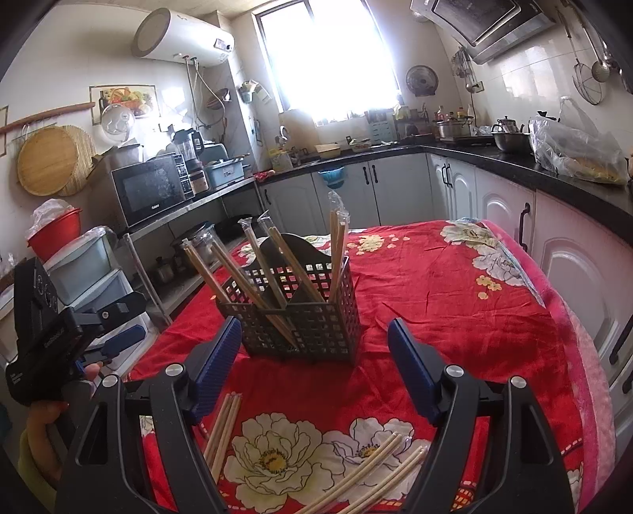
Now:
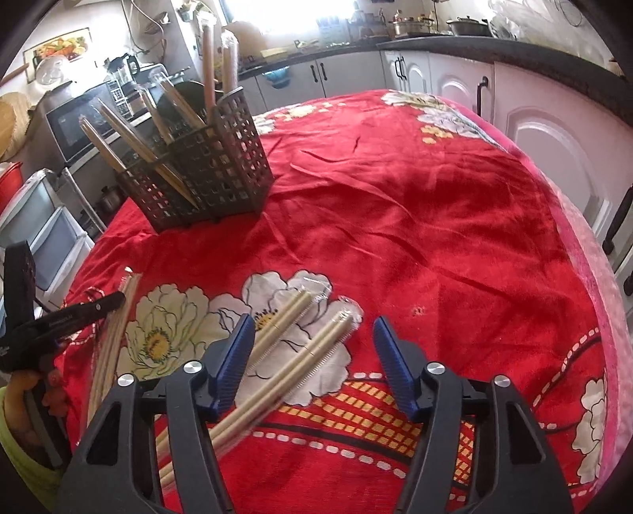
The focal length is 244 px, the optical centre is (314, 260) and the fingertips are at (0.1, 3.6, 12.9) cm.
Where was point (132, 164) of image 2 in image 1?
[240, 302]
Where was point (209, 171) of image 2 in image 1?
[319, 331]
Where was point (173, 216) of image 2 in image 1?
[270, 348]
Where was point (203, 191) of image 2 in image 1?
[308, 342]
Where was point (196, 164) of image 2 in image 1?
[308, 324]
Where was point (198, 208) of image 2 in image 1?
[299, 350]
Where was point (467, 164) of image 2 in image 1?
[510, 327]
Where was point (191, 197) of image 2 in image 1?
[295, 342]
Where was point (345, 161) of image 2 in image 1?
[421, 325]
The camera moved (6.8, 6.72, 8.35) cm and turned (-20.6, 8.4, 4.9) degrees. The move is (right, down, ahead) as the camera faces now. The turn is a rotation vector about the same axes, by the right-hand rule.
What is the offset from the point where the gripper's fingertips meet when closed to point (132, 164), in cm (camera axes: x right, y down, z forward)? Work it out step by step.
Match in image 1: (240, 302)
Lens distortion: too large to triangulate
Depth by eye ~ 20.2 cm
Right of the camera ~ -20.7 cm
Down from the camera ~ -10.8 cm
From the fingertips = (right, down, depth) - fingertips = (-20.7, -10.8, 20.2) - (0.1, 3.6, 12.9) = (-20.8, -14.4, 7.3) cm
Between the fingers? no
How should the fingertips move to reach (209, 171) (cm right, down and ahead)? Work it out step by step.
Match in image 1: (319, 331)
Lens distortion: too large to triangulate
Depth by eye ~ 20.7 cm
Right of the camera ~ -10.1 cm
Down from the camera ~ -8.5 cm
From the fingertips = (right, down, depth) - fingertips = (-10.1, -8.5, 20.7) - (0.1, 3.6, 12.9) = (-10.2, -12.1, 7.8) cm
Between the fingers? no
